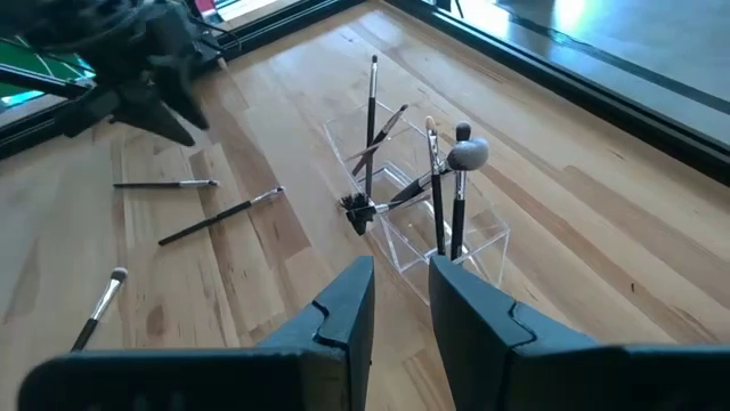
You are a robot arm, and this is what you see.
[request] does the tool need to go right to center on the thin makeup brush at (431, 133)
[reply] yes
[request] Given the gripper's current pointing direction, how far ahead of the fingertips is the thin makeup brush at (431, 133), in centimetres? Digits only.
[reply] 15.6
